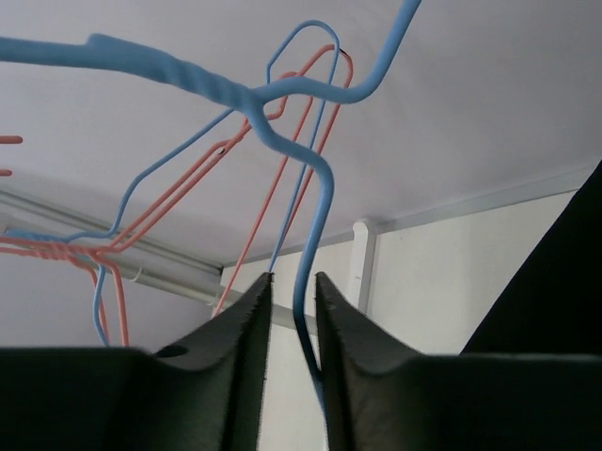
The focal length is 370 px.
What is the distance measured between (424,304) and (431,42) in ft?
1.023

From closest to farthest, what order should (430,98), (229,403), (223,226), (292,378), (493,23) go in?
(229,403) < (493,23) < (430,98) < (292,378) < (223,226)

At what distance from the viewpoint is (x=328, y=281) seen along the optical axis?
136mm

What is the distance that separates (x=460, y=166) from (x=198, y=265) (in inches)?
30.09

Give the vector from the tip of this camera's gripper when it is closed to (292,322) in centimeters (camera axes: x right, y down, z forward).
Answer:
(-0.7, 9.5, 30.4)

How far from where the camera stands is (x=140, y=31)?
0.336 m

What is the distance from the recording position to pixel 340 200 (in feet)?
1.856

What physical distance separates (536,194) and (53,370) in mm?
487

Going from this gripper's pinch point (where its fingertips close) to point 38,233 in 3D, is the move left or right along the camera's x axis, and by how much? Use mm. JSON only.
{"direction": "left", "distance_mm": 200}

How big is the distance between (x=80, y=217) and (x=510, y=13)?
89.3 centimetres

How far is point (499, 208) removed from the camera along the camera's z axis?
44.9cm

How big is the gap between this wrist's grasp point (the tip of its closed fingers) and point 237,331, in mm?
62

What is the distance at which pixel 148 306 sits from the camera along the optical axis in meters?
0.928

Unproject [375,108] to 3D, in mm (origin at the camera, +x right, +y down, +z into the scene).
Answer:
(76, -122, 373)

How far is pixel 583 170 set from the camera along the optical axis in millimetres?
391

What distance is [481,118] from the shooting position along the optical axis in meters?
0.361

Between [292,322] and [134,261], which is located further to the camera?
[292,322]

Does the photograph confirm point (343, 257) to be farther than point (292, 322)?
Yes

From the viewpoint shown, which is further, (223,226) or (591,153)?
(223,226)

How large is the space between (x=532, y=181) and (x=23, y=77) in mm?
609

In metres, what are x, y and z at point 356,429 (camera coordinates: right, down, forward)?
(0.009, 0.034, 0.062)

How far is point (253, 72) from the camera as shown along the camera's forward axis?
1.171ft

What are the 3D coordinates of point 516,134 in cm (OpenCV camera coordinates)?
(22.0, -9.6, 37.2)

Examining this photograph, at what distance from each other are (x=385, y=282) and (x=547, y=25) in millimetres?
361

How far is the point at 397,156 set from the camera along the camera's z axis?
44.1 cm

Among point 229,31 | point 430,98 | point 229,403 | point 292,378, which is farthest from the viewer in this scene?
point 292,378

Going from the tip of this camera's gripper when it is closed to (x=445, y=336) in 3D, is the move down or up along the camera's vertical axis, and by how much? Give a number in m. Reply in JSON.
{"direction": "down", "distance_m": 0.109}
